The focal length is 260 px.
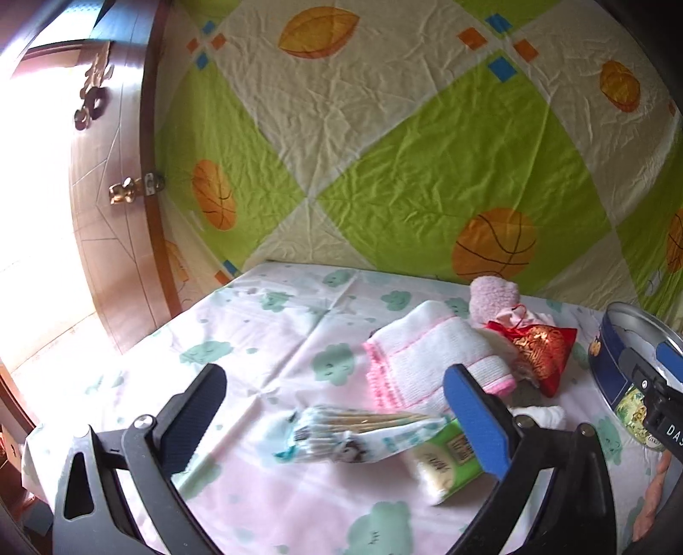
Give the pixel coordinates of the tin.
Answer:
(628, 341)

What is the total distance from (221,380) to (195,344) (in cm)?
22.9

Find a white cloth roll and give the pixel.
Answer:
[542,416]

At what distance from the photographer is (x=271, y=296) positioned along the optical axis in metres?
0.406

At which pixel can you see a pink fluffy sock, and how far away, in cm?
[495,294], 29.5 cm

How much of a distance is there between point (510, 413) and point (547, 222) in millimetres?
392

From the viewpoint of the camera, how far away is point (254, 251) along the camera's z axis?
54.8 cm

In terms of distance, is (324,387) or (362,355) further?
(362,355)

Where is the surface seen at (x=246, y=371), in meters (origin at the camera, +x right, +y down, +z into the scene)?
(-0.092, 0.084, 0.255)

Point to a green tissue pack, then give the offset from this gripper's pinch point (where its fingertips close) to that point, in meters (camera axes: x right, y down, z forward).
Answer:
(443,465), offset (0.073, 0.080, 0.003)

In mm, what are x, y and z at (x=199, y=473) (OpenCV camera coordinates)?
(-104, 140, 145)

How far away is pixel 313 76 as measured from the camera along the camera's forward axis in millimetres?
317

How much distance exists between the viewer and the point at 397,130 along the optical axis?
0.324 m

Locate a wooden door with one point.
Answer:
(98,238)

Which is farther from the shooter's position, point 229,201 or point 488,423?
point 229,201

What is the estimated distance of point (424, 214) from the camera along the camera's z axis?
0.374 metres

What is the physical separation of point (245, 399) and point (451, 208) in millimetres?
370

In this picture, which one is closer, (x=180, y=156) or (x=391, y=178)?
(x=391, y=178)

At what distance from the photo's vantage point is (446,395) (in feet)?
0.337

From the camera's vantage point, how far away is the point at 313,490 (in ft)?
0.476

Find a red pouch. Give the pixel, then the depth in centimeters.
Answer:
(542, 349), 21.1 centimeters

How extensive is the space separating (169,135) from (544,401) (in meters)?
0.846

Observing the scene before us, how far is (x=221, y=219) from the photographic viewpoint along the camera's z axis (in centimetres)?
53.7
